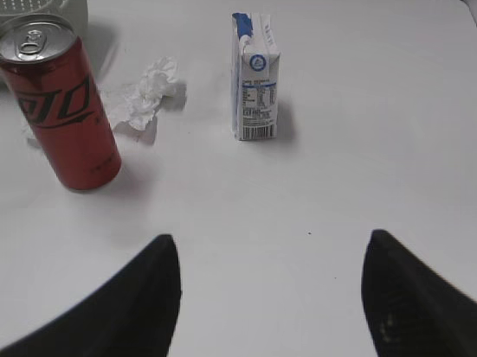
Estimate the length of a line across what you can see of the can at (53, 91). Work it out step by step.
Real size: about 14.4 cm
Endpoints: (26, 15), (89, 188)
Apparent size = sqrt((89 - 26)^2 + (188 - 15)^2) = 184 px
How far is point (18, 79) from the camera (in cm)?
27.8
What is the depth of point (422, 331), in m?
0.081
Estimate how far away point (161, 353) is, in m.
0.104
